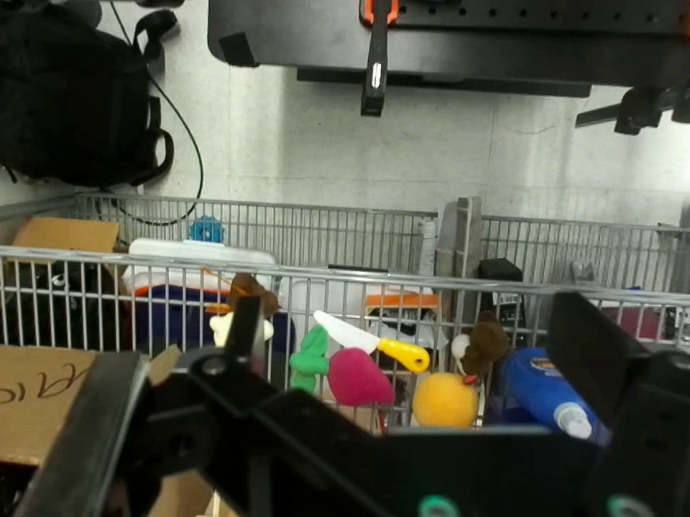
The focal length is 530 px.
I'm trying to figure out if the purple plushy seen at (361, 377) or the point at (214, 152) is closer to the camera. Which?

the purple plushy seen at (361, 377)

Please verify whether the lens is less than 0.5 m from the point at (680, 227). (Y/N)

N

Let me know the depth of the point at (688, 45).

approx. 0.461 m

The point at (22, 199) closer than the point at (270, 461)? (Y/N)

N

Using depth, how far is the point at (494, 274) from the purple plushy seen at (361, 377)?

approx. 0.583 m

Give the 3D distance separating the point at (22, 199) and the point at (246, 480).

approx. 1.148 m

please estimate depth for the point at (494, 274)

approx. 1.053 m

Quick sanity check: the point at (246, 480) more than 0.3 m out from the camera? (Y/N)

N

